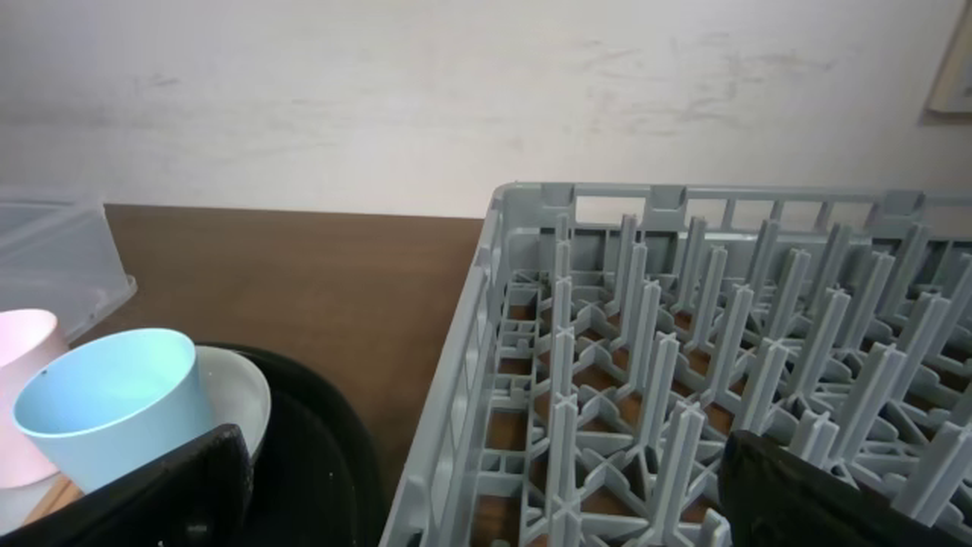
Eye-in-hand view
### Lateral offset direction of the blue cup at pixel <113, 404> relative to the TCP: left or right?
I'm going with left.

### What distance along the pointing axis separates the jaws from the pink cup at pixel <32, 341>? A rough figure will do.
Looks like 171 millimetres.

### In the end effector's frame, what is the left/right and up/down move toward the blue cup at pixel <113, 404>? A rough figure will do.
Shift 202 millimetres to the left and 105 millimetres down.

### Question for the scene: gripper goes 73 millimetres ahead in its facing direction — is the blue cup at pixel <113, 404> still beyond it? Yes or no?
Yes

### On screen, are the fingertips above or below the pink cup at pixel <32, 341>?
The fingertips appear below the pink cup at pixel <32, 341> in the photo.

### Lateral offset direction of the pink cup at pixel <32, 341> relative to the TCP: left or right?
Left, as far as I can tell.

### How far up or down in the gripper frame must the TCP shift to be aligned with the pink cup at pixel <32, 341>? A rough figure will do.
The TCP, moving up or down in the gripper's frame to center on the pink cup at pixel <32, 341>, needs to go 85 millimetres down.

